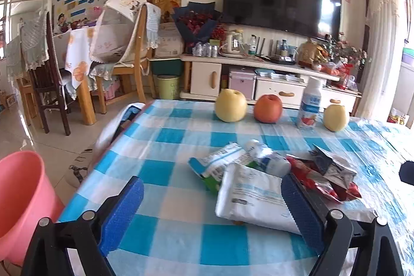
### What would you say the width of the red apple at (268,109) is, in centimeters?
7.4 centimeters wide.

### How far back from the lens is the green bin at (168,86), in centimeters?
158.6 centimeters or so.

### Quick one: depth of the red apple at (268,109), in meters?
About 0.425 meters from the camera.

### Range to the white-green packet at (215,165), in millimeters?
Maybe 264 millimeters.

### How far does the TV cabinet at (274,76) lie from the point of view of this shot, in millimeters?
The camera is 1459 millimeters from the TV cabinet at (274,76).

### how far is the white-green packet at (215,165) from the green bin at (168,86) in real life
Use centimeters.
~144.5 centimeters

